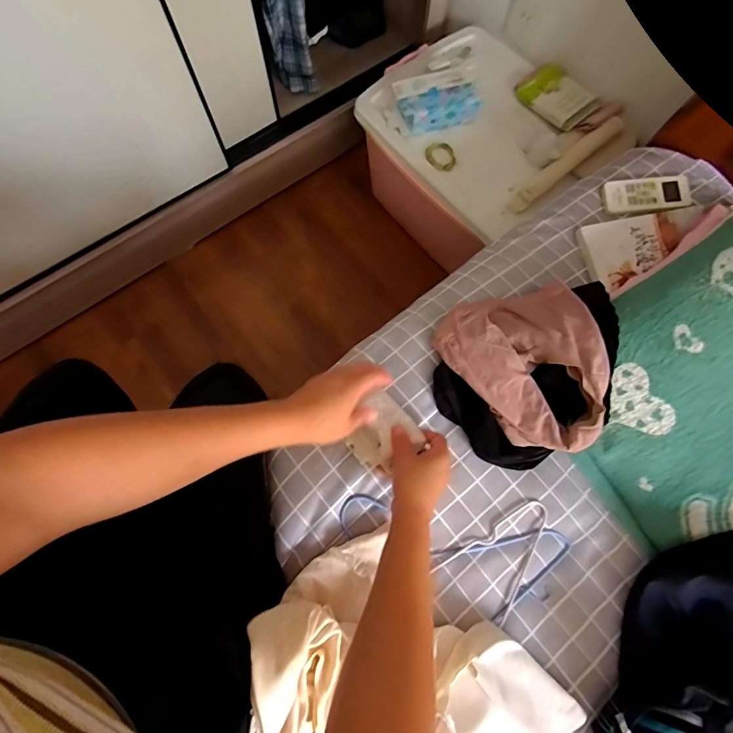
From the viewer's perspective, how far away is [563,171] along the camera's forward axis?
0.889m

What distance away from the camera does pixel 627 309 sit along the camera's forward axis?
545mm

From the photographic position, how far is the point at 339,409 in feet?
1.450

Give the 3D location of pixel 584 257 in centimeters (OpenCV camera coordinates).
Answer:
(34.8, -17.4, 65.0)

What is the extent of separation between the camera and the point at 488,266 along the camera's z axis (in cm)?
64.4

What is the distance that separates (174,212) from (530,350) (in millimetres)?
962

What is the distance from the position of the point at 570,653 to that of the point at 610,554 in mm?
130

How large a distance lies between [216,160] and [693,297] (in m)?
1.048

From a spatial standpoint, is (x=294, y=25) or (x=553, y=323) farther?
(x=294, y=25)

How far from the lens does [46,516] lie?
0.269 meters

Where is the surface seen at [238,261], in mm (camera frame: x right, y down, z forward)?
(-370, -304, 1183)

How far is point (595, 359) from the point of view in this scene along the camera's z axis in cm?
51.4

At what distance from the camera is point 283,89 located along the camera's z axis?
44.69 inches

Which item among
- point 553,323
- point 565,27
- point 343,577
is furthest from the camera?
point 565,27

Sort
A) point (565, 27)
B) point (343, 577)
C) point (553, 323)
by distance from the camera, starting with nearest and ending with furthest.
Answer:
point (343, 577), point (553, 323), point (565, 27)

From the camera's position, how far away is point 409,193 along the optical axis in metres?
1.111

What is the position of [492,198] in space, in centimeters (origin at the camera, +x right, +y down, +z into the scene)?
(27.9, -37.2, 90.5)

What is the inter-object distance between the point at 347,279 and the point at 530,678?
3.093ft

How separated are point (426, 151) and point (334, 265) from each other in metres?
0.386

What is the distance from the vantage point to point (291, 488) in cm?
52.5

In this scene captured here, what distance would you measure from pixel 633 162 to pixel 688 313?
0.328 metres

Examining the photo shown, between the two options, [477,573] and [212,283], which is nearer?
[477,573]

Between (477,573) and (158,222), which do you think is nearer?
(477,573)
